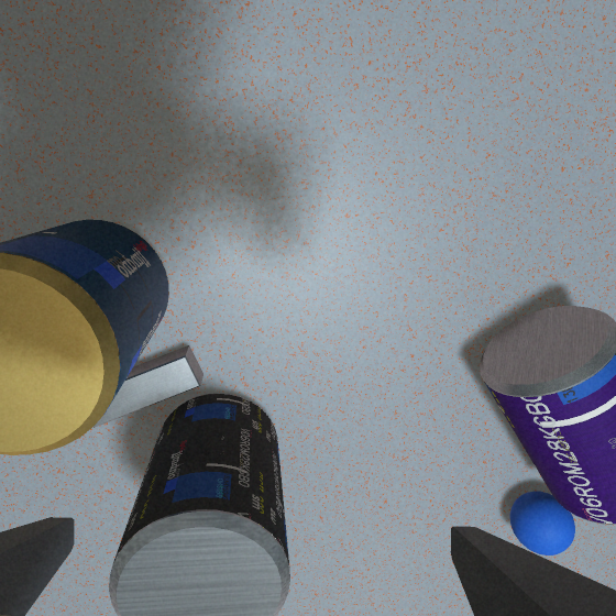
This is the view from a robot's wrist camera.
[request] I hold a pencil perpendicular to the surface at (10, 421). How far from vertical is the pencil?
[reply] Approximately 0°.
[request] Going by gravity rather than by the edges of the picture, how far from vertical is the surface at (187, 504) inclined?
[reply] Approximately 0°.
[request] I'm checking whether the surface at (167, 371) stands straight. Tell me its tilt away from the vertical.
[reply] Approximately 89°.
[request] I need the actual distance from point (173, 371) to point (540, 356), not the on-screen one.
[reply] Approximately 20.0cm.
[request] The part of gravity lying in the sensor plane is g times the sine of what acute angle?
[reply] Approximately 18°.
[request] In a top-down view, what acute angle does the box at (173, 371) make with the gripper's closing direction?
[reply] Approximately 21°.
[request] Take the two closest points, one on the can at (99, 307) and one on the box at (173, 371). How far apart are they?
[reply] Approximately 1.3cm.
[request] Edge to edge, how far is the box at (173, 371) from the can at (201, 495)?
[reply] Approximately 1.1cm.
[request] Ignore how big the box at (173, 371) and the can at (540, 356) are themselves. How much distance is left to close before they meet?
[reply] Approximately 16.2cm.
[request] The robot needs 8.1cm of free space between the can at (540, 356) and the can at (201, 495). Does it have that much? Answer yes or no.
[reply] Yes.
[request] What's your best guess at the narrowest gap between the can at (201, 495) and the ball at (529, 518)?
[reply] Approximately 16.8cm.
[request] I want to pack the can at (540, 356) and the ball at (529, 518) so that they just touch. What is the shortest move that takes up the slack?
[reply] Approximately 1.1cm.
